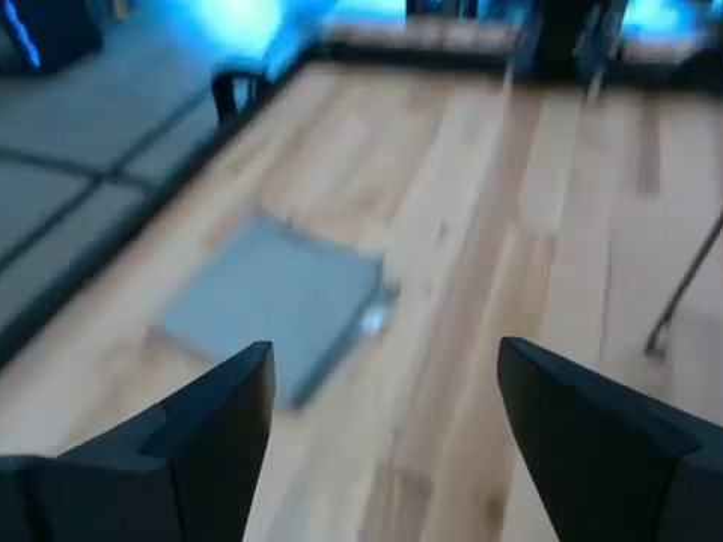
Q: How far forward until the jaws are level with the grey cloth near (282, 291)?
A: Ignoring sideways offset, the grey cloth is ahead of the fingertips along the gripper's pointing direction by 29.6 cm.
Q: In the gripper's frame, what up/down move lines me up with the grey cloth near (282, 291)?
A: The TCP, moving up or down in the gripper frame to center on the grey cloth near (282, 291), needs to go 10.1 cm down.
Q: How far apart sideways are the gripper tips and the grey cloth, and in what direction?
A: The off-center distance of the grey cloth from the gripper centerline is 6.0 cm to the left.
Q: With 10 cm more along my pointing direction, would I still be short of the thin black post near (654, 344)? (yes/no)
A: yes
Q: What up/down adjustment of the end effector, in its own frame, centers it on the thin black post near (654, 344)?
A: For the arm to point straight at the thin black post near (654, 344), its up/down shift in the gripper frame is 11.9 cm down.
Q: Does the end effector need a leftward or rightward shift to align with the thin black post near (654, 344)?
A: Compared with the jaws, the thin black post near (654, 344) is off to the right.
